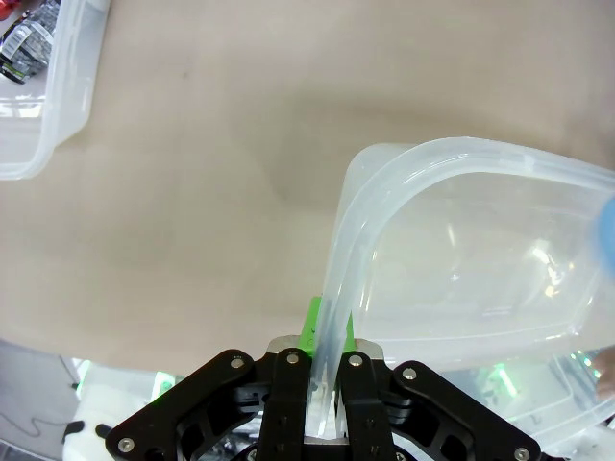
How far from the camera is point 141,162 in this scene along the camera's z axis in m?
0.28

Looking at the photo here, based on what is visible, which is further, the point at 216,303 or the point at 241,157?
the point at 216,303

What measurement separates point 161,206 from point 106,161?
6.8 cm

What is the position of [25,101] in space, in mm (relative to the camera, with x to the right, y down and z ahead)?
(-272, -130, 237)

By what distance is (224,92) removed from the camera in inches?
10.43

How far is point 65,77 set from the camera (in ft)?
0.57

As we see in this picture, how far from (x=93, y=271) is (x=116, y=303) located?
43mm

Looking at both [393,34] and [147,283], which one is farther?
[147,283]

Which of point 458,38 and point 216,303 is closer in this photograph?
point 458,38

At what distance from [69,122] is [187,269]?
7.18 inches

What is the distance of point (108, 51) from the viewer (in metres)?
0.24

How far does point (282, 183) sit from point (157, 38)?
0.557 feet

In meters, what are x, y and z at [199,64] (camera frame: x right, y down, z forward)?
(-0.089, -0.140, 0.253)

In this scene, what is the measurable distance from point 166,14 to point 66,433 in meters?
0.53

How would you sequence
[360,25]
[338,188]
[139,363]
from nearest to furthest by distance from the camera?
1. [360,25]
2. [338,188]
3. [139,363]

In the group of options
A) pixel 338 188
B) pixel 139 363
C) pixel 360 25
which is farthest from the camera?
pixel 139 363

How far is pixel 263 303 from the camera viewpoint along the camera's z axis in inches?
13.80

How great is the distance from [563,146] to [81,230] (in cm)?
52.9

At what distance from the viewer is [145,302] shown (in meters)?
0.34

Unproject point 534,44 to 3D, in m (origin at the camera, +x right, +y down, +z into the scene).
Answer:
(0.234, -0.197, 0.265)

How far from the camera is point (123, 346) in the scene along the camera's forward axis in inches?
14.12

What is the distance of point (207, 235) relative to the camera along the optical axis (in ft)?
1.03

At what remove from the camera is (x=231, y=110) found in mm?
272
